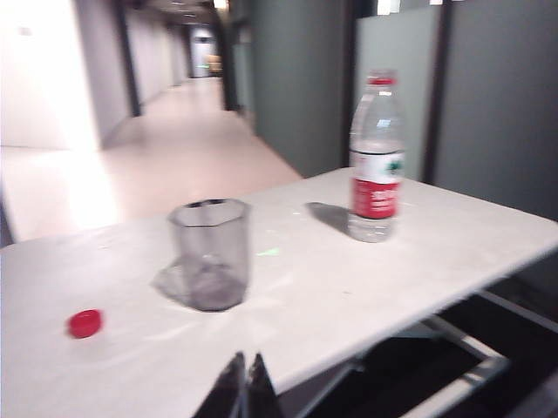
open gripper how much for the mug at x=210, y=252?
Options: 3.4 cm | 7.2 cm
7.2 cm
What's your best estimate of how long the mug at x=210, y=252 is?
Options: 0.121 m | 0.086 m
0.121 m
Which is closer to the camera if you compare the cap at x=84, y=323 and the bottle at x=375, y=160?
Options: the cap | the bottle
the cap
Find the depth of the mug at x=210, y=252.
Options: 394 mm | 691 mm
394 mm
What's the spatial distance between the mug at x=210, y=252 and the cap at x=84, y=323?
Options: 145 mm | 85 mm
145 mm
